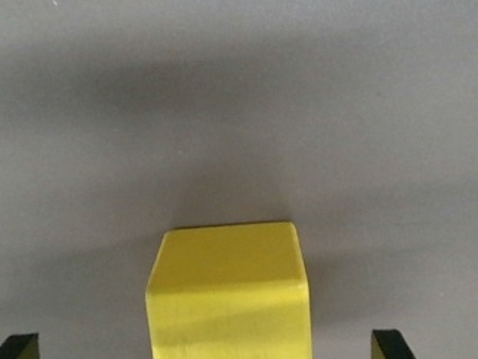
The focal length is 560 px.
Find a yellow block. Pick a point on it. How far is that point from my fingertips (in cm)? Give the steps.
Where the fingertips would meet: pixel (206, 342), depth ≈ 16.4 cm
Yellow block: pixel (228, 305), depth ≈ 17.0 cm
Ahead = object depth - fingertip depth = 17.0 - 16.4 = 0.6 cm
Right of the fingertips ≈ 0.6 cm
Down from the fingertips ≈ -0.9 cm
Straight-line distance = sqrt(ahead^2 + right^2 + down^2) = sqrt(0.6^2 + 0.6^2 + (-0.9)^2) = 1.2 cm
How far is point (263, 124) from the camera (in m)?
0.204
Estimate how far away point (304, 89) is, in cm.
20.1
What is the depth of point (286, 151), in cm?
20.7
